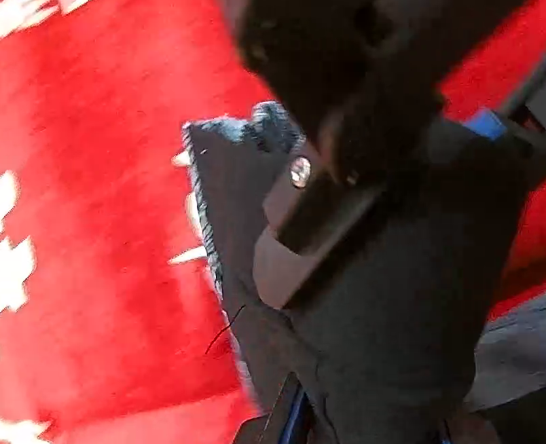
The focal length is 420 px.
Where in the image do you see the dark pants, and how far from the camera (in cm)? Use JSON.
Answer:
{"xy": [393, 328], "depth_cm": 8.0}

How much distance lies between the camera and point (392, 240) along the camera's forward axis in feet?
0.253

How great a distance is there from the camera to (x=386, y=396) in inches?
3.22

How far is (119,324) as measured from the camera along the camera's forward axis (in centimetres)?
39.0

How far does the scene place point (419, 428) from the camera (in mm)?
78

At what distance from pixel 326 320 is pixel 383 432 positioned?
28 mm

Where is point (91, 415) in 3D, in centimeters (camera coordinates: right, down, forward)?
(-22.8, 21.5, 42.8)

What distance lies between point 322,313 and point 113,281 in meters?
0.335

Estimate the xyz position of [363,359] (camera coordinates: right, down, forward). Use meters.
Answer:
(0.019, 0.029, 0.084)

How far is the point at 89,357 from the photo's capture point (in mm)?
407

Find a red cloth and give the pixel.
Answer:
(60, 165)

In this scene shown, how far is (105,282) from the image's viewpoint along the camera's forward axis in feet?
1.246

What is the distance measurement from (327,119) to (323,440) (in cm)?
7.4

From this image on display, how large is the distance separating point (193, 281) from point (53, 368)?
222 millimetres

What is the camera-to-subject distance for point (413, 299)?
0.078m

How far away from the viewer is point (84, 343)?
1.319ft
